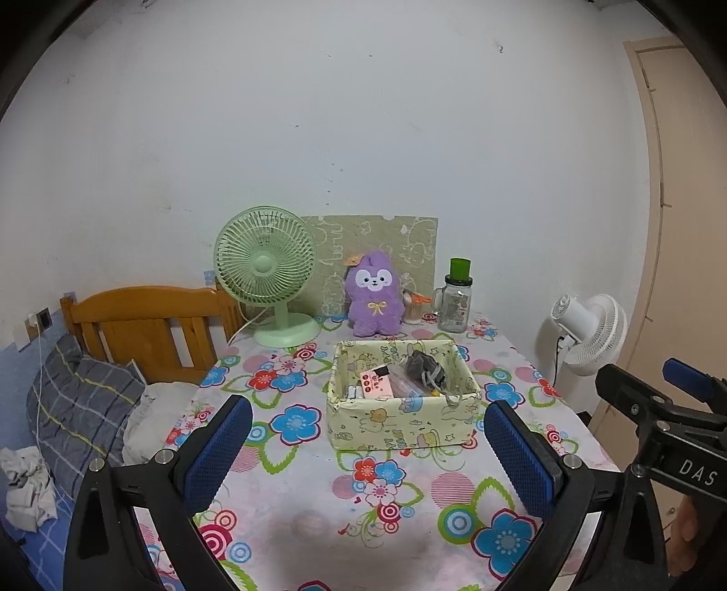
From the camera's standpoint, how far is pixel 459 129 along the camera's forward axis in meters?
0.617

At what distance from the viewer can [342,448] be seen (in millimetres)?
354

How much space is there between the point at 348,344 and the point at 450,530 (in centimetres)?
31.5

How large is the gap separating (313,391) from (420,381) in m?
0.203

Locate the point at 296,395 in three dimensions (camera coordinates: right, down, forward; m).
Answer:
(-0.124, 0.138, 0.473)

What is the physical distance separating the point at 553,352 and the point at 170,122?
156.7cm

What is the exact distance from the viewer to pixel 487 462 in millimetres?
325

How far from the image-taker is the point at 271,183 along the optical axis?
65.2 centimetres

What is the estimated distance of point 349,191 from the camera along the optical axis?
68.0 centimetres

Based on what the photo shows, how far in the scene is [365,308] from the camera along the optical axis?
2.196ft

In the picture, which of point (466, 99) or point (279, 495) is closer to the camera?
point (279, 495)

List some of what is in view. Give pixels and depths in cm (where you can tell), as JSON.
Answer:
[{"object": "green desk fan", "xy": [266, 268], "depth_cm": 51.2}, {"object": "glass jar", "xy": [455, 295]}, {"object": "purple plush toy", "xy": [374, 295], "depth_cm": 67.3}, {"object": "patterned fabric box", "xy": [400, 418], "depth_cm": 32.7}]

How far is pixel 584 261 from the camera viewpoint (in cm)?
79.3

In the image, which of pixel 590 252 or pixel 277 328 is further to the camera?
pixel 590 252

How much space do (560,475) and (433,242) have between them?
2.462ft

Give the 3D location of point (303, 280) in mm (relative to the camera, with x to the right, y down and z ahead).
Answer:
(-131, -78, 572)

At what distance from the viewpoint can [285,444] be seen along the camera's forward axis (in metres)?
0.365
